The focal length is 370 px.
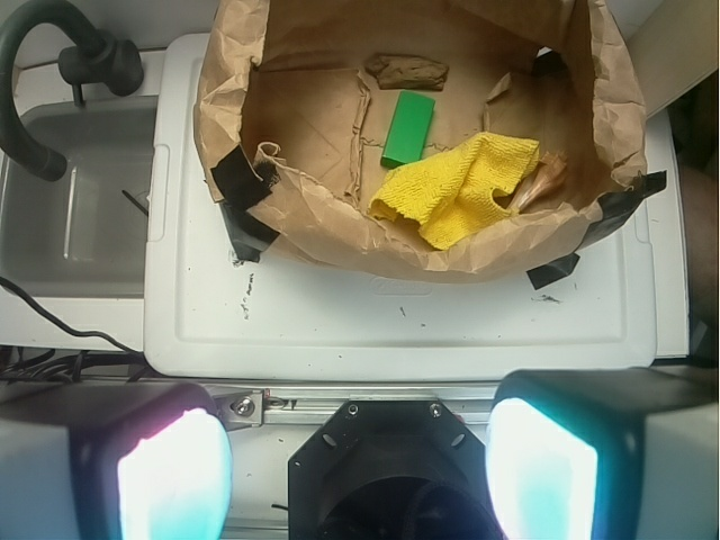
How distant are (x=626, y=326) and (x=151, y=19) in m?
0.48

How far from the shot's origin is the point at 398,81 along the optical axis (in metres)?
0.30

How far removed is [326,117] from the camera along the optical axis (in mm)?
303

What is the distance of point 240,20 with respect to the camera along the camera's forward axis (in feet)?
0.64

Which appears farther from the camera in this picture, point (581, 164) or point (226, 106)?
point (581, 164)

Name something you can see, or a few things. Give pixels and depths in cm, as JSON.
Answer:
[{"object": "bag", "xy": [336, 242], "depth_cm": 18.3}, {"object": "green block", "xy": [407, 127], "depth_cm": 29.0}, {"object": "sink", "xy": [68, 214], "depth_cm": 31.6}]

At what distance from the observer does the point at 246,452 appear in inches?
11.22

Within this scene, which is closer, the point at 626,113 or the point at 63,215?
the point at 626,113

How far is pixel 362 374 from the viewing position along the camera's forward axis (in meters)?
0.28

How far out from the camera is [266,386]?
0.29 metres

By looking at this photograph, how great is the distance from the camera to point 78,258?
0.31 metres

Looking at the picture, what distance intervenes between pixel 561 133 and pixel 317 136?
0.645 feet

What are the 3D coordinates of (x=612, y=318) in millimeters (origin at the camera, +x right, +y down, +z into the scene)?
(215, 34, 282)

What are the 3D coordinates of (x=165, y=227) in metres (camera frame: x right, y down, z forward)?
(-0.145, -0.039, 0.302)

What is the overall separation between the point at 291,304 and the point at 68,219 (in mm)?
218

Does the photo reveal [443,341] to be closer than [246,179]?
No

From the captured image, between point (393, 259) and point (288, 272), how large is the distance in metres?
0.13

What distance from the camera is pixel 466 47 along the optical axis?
29.8cm
